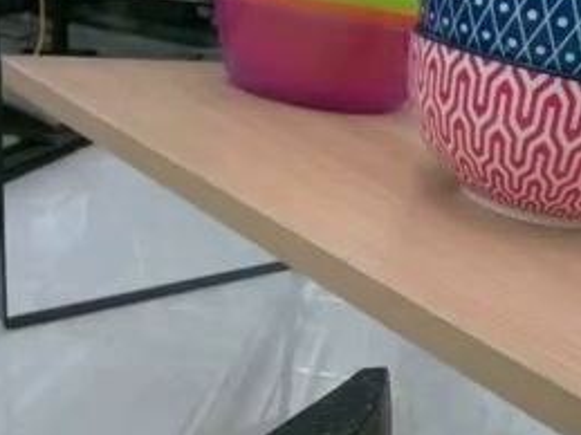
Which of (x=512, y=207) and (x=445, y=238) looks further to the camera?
(x=512, y=207)

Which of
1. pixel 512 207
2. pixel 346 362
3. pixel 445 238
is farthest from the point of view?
pixel 346 362

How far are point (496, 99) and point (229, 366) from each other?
249mm

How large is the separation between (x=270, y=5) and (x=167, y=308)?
0.214 metres

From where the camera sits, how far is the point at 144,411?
0.374 metres

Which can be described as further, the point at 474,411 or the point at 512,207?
the point at 474,411

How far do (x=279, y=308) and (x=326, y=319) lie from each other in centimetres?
3.3

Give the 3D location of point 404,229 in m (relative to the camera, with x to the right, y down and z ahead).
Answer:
(0.035, 0.004, 0.224)

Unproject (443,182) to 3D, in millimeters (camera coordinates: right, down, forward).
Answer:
(59, -14, 278)

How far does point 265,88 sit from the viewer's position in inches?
14.18

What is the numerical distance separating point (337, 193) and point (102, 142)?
0.105 metres

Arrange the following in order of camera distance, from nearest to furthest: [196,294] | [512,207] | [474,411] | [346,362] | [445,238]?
[445,238] < [512,207] < [474,411] < [346,362] < [196,294]

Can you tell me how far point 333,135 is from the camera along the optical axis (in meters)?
0.320

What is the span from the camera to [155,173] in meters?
0.276

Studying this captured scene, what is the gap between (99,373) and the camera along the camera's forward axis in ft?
1.314

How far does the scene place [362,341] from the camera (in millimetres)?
461

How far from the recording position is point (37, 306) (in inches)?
18.08

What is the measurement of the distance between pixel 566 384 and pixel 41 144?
626mm

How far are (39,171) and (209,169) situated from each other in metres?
0.449

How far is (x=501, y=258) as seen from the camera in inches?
8.19

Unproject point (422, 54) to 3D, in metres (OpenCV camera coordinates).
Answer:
(0.046, -0.056, 0.252)

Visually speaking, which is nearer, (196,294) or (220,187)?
(220,187)

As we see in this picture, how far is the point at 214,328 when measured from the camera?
0.458m
